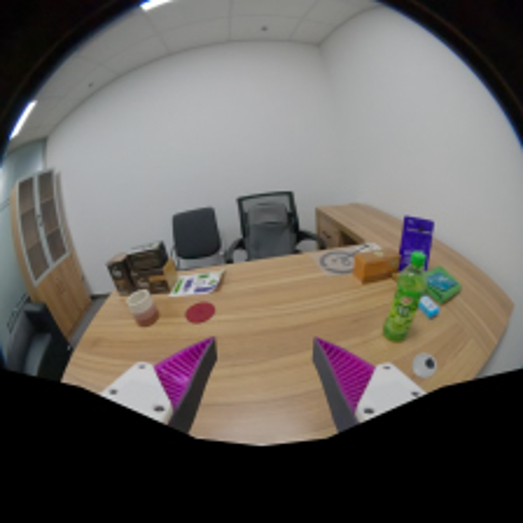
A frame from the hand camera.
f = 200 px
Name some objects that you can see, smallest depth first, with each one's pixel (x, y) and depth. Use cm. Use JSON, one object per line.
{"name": "green plastic bottle", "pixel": [412, 283], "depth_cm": 29.3}
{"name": "white cup", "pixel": [141, 304], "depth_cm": 47.4}
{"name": "purple box", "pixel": [416, 236], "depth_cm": 51.6}
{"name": "dark red round coaster", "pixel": [201, 311], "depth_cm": 54.1}
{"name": "black brown box", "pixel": [152, 255], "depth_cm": 59.0}
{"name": "black brown box", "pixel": [117, 267], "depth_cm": 59.7}
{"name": "black brown box", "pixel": [157, 281], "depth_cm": 62.2}
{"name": "white paper booklet", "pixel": [197, 283], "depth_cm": 68.6}
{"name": "wooden cabinet", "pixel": [330, 232], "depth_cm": 127.3}
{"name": "black office chair", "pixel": [269, 222], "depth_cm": 131.0}
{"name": "black office chair", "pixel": [197, 239], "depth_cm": 152.7}

